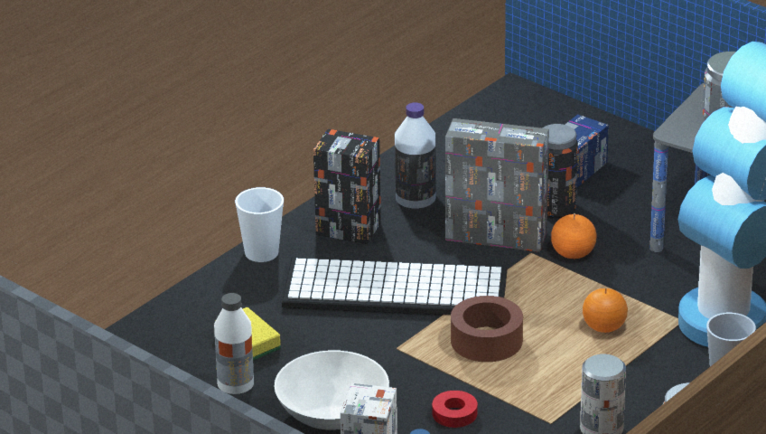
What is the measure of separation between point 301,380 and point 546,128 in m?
0.621

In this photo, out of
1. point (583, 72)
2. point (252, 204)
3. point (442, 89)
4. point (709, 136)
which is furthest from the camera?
point (442, 89)

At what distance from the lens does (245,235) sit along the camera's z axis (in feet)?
15.440

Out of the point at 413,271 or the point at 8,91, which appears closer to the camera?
the point at 413,271

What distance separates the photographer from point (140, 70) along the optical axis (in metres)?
6.555

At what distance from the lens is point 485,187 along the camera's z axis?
4698 millimetres

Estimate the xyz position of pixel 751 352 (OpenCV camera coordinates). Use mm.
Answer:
(505, 185, 3892)

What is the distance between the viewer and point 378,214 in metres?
4.802

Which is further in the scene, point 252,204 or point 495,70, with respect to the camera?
point 495,70

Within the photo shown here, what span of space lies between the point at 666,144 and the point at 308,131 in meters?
1.827

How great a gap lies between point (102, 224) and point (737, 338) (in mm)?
1962

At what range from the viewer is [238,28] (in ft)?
22.021

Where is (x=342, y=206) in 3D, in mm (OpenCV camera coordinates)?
(-67, -17, 4743)

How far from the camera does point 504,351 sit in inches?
176.34

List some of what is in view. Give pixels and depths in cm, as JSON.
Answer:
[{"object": "bottle", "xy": [233, 347], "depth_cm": 437.5}, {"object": "box", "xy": [496, 184], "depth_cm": 469.0}]

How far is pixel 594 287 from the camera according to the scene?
15.257ft

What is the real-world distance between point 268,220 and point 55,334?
677mm

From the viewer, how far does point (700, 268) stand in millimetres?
4498
